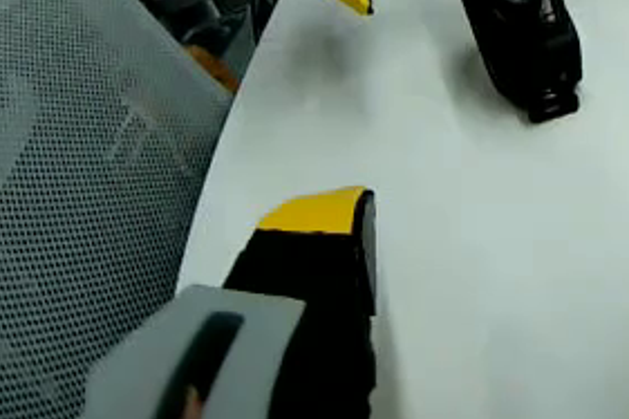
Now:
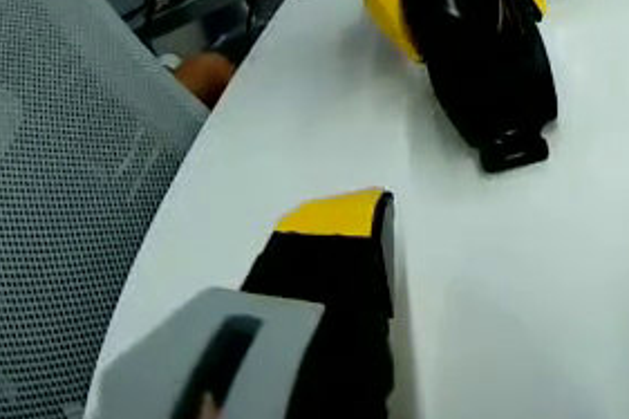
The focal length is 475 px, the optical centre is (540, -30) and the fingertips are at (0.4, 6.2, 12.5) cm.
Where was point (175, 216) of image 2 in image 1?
[213, 196]
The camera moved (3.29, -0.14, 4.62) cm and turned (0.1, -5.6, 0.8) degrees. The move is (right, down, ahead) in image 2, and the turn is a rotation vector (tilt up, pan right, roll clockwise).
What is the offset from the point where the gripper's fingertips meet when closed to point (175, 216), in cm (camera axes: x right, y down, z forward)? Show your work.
Match in image 1: (213, 196)
Lens distortion: too large to triangulate
Depth ≈ 16.0 cm
Right of the camera ≈ -18.2 cm
Down from the camera ≈ 12.3 cm
From the fingertips = (right, down, depth) - fingertips = (-18.2, 12.3, 16.0) - (0.4, 6.2, 12.5) = (-18.6, 6.1, 3.5) cm
Is that point where the fingertips would close? no
